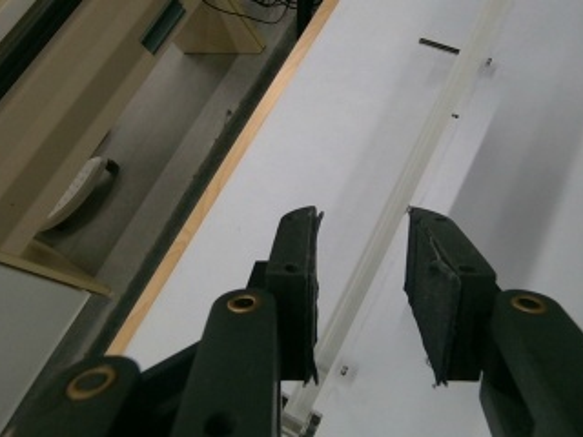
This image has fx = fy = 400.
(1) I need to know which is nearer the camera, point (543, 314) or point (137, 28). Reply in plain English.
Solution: That would be point (543, 314).
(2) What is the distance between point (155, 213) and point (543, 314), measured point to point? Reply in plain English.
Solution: Around 1.56 m.
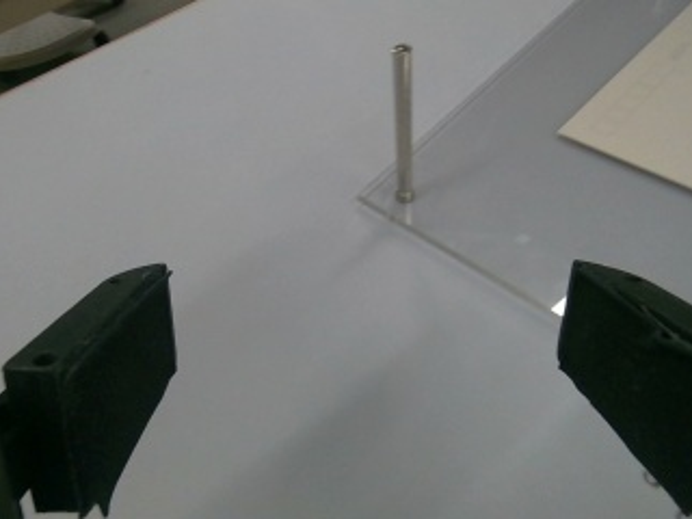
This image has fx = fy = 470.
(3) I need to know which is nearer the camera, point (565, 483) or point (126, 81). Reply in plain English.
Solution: That would be point (565, 483).
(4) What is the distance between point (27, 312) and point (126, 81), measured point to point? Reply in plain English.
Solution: Around 0.17 m.
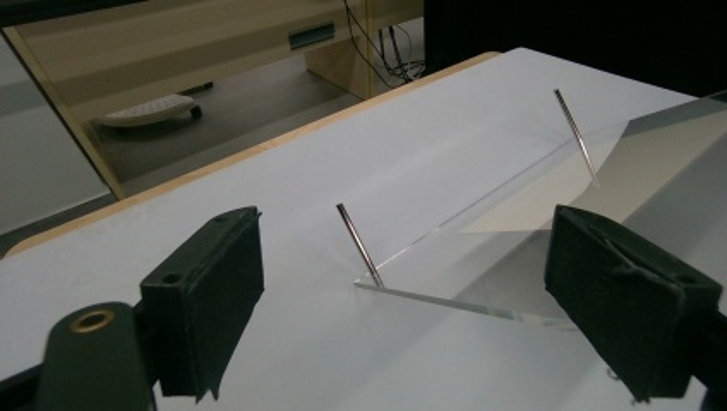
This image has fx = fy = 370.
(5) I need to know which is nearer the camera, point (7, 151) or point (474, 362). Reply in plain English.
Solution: That would be point (474, 362).
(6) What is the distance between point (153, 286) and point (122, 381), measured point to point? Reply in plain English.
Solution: Around 0.02 m.
